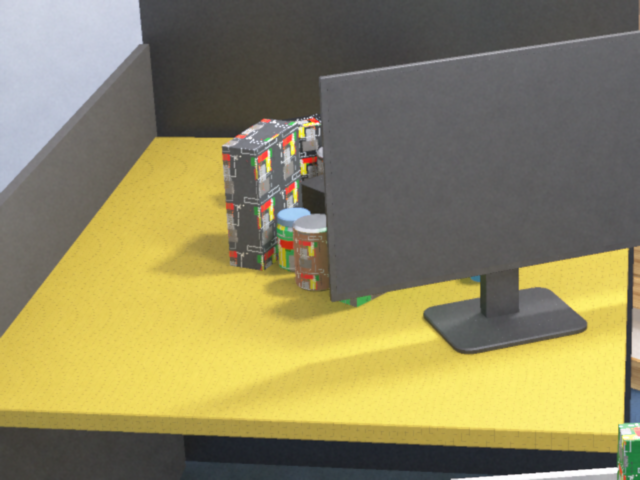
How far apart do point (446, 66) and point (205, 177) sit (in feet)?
3.14

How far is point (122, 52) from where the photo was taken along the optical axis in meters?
5.64

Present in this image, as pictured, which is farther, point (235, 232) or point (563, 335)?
point (235, 232)

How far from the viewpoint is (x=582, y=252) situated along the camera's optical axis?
272.8 centimetres

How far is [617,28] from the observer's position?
11.210 feet

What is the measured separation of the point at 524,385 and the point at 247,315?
19.59 inches

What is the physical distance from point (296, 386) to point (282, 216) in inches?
17.43

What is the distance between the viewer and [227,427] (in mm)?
2491

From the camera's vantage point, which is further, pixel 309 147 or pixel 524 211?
pixel 309 147

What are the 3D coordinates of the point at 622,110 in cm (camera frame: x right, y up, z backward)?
(45.7, 19.6, -266.1)

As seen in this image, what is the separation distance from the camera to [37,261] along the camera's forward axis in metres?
2.93

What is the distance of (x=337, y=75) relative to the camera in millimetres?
2493

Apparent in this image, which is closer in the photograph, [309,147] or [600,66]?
[600,66]

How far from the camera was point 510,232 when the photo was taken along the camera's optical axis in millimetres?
2673

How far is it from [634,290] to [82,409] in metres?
2.15

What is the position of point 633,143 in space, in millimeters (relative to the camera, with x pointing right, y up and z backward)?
(479, 147, -2688)

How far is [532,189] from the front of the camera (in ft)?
8.72
